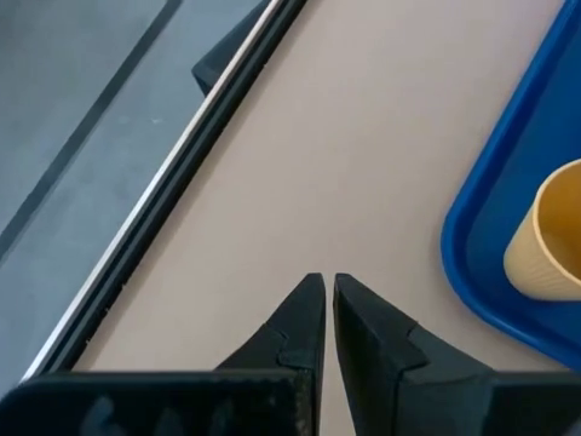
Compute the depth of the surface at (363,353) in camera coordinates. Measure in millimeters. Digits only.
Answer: 73
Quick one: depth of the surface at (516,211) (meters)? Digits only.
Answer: 0.329
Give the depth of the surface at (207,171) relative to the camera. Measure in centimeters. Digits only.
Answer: 41.9
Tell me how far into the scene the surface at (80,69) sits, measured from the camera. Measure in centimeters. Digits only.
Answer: 175.4
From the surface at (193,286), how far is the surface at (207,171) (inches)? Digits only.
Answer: 4.8
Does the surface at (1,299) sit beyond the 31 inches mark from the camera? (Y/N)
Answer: Y
